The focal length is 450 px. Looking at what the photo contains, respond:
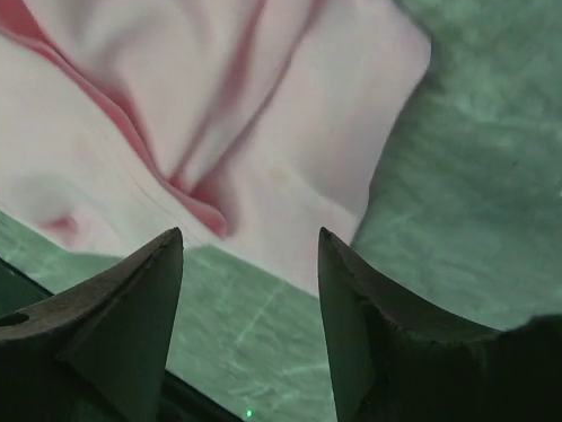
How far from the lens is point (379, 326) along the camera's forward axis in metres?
0.074

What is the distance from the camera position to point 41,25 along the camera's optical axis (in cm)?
14.6

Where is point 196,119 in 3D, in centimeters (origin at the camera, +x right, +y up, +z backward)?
(-3.2, 3.5, -16.8)

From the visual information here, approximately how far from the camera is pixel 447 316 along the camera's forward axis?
8.2 cm

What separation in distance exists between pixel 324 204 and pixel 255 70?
69 millimetres

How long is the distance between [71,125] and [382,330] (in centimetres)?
15.2

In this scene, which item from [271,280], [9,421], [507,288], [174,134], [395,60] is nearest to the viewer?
[9,421]

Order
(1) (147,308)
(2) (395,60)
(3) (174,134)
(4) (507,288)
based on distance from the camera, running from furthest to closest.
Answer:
1. (4) (507,288)
2. (3) (174,134)
3. (2) (395,60)
4. (1) (147,308)

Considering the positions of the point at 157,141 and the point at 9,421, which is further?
the point at 157,141

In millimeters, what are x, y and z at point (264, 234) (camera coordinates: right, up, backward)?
(-8, -11, -223)

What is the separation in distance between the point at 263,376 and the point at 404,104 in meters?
0.208

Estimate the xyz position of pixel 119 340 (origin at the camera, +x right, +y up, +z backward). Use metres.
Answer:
(-0.032, -0.025, -0.087)

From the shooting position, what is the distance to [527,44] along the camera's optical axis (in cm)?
13.9

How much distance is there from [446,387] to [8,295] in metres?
0.381

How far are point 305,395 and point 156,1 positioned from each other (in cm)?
24.9

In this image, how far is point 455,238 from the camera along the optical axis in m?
0.189

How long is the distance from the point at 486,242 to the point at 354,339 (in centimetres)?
12.0

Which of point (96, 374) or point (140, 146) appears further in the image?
point (140, 146)

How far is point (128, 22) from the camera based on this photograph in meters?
0.146

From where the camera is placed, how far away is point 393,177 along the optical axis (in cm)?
18.2

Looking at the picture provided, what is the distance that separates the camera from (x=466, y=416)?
4.8 cm

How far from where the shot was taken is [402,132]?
16.9 cm

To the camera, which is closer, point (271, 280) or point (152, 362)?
point (152, 362)
